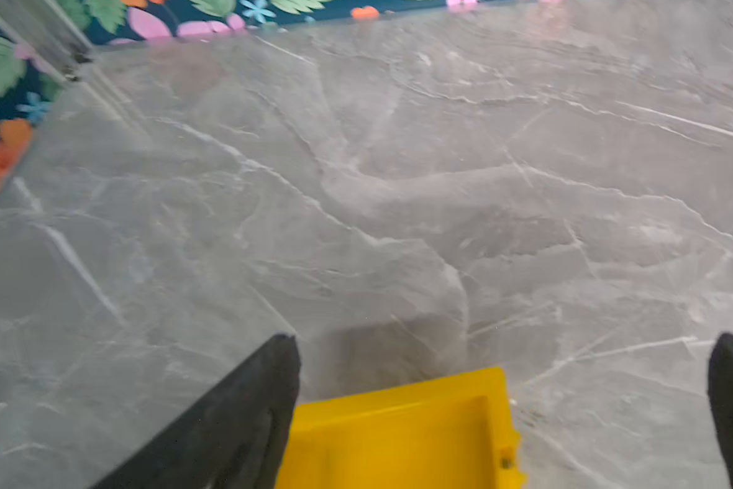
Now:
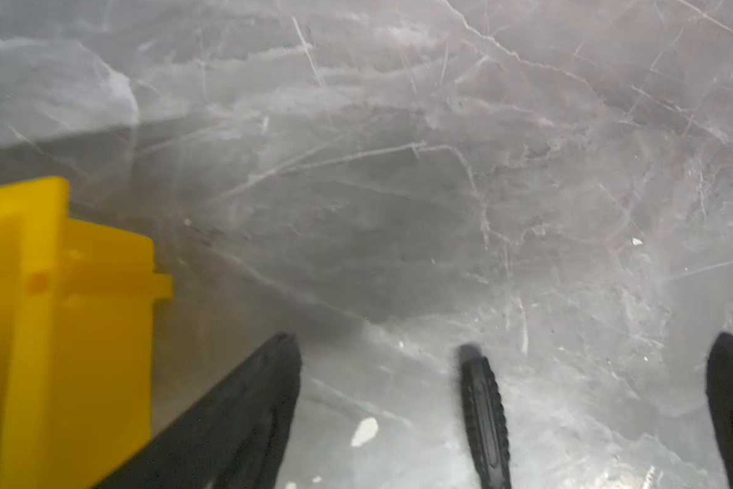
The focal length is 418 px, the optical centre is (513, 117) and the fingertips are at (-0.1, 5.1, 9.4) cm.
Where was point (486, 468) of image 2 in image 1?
out of view
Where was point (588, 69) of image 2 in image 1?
out of view
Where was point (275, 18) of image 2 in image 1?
[551, 219]
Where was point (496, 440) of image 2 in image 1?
out of view
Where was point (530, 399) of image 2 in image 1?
out of view
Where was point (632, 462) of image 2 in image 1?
out of view
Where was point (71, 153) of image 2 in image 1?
[425, 332]
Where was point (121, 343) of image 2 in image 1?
out of view
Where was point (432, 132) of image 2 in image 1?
[698, 326]
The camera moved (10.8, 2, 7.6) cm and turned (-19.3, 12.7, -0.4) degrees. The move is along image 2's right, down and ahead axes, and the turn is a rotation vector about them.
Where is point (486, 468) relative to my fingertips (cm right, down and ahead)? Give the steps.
Match in image 1: out of view, so can't triangulate
Depth by eye ≈ 19.8 cm
Right of the camera ≈ -1.2 cm
Down from the camera ≈ 15.6 cm
Offset = (right, down, depth) - fingertips = (-1.2, 15.6, 19.8) - (-0.1, 5.1, 9.4) = (-1.1, 10.5, 10.4) cm
Would the fingertips close on that exact spot? no
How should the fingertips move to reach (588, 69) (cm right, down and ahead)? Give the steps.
Match in image 1: out of view, so can't triangulate
Depth by eye ≈ 30.0 cm
Right of the camera ≈ 5.4 cm
Down from the camera ≈ -3.2 cm
Offset = (right, down, depth) - fingertips = (5.4, -3.2, 30.0) - (-0.1, 5.1, 9.4) = (5.5, -8.3, 20.6) cm
Would the fingertips close on that exact spot? no
